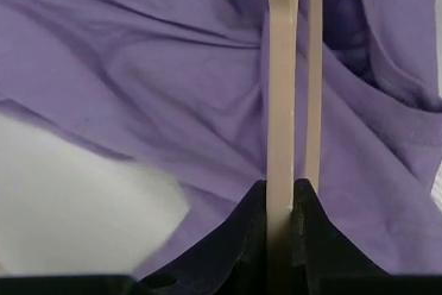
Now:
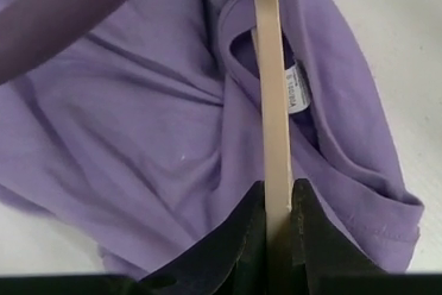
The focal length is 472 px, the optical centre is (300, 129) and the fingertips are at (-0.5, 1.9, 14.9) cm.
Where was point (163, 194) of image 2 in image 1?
[220, 130]
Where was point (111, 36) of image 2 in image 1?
[147, 6]
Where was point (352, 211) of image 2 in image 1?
[383, 122]
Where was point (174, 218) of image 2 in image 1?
[233, 148]
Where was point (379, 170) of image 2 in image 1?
[418, 77]
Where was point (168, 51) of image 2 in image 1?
[198, 12]
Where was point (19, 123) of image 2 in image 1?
[97, 92]
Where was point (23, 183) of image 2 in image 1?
[110, 140]
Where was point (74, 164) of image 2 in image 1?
[145, 118]
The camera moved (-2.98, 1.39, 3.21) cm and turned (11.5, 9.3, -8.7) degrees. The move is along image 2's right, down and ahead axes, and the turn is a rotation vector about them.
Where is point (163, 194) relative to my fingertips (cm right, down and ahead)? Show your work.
Match in image 1: (220, 130)
Lens distortion: small
Corrected for the turn = (220, 130) rotated by (-11.5, -9.3, 8.7) degrees = (129, 209)
Disparity in x = 129 − 163 = -34 px
Pixels from centre = 129 − 300 = -171 px
Depth = (focal length × move right − pixels from centre × move ahead) / disparity = (472 × (-2.98) − (-171) × 3.21) / (-34) = (-1406.56 − (-548.91)) / (-34) = -857.65 / (-34) = 25.2 cm
Right of the camera = (x − centre x) × depth / focal length = (163 − 300) × 25.2 / 472 = -7.3 cm
Down from the camera = (y − centre y) × depth / focal length = (194 − 129) × 25.2 / 472 = 3.5 cm
From the fingertips = (right, down, depth) − fingertips = (-7.3, 3.5, 25.2) − (-0.5, 1.9, 14.9) = (-6.8, 1.6, 10.3) cm
Between the fingers? no
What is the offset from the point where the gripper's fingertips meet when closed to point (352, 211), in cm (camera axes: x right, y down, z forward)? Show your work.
Match in image 1: (383, 122)
Lens distortion: small
Corrected for the turn = (383, 122) rotated by (-11.5, -9.3, 8.7) degrees = (299, 224)
Disparity in x = 299 − 352 = -53 px
Pixels from centre = 299 − 300 = -1 px
Depth = (focal length × move right − pixels from centre × move ahead) / disparity = (472 × (-2.98) − (-1) × 3.21) / (-53) = (-1406.56 − (-3.21)) / (-53) = -1403.35 / (-53) = 26.5 cm
Right of the camera = (x − centre x) × depth / focal length = (352 − 300) × 26.5 / 472 = 2.9 cm
Down from the camera = (y − centre y) × depth / focal length = (211 − 129) × 26.5 / 472 = 4.6 cm
From the fingertips = (right, down, depth) − fingertips = (2.9, 4.6, 26.5) − (-0.5, 1.9, 14.9) = (3.4, 2.7, 11.6) cm
Between the fingers? no
